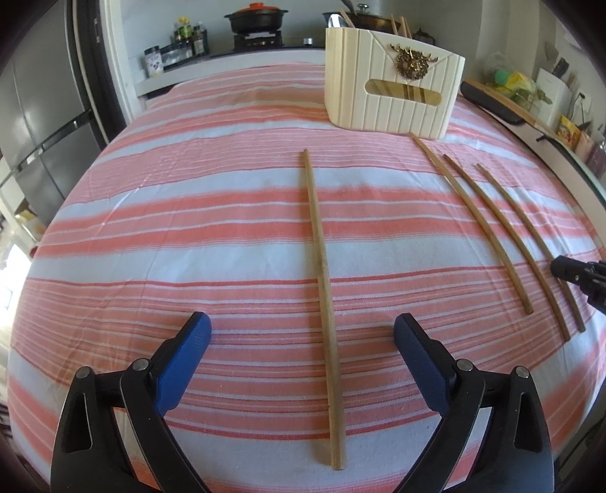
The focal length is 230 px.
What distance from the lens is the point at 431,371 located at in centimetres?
6.6

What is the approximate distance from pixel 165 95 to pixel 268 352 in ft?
2.101

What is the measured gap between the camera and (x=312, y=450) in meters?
0.074

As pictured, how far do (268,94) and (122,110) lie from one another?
55.3 centimetres

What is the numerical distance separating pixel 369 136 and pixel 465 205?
0.125m

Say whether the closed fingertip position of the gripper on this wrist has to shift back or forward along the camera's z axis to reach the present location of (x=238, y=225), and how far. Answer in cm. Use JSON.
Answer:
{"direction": "forward", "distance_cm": 2.0}

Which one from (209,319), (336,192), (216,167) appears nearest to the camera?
(209,319)

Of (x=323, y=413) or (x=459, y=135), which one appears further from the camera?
(x=459, y=135)

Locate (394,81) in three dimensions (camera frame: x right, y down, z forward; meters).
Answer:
(0.100, -0.179, 0.185)

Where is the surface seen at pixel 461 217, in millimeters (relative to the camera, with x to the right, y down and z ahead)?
(132, -27, 157)

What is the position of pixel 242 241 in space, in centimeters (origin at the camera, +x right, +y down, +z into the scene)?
(-3.6, -0.6, 14.2)

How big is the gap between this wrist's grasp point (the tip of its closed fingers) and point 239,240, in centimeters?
5.8

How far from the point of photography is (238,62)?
19.25 inches

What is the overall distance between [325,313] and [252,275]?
45 mm

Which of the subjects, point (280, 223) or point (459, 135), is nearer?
point (280, 223)

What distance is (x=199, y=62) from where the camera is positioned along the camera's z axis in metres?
0.491

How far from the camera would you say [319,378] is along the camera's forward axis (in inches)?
3.74

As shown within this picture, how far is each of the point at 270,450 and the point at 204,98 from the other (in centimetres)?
48.2

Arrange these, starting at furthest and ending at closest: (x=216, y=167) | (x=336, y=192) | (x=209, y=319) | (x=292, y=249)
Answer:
(x=216, y=167) > (x=336, y=192) > (x=292, y=249) > (x=209, y=319)

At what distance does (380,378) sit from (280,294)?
0.066 metres

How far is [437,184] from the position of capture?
0.603 ft

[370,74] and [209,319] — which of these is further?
[370,74]

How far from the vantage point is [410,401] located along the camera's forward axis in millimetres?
84

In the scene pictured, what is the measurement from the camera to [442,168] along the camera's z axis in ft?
0.649

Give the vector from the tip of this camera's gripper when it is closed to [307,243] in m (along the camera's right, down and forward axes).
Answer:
(0.004, -0.039, 0.011)

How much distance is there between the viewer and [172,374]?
0.067 meters

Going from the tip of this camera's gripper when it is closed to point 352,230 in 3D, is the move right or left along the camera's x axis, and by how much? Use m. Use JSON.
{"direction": "right", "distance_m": 0.033}
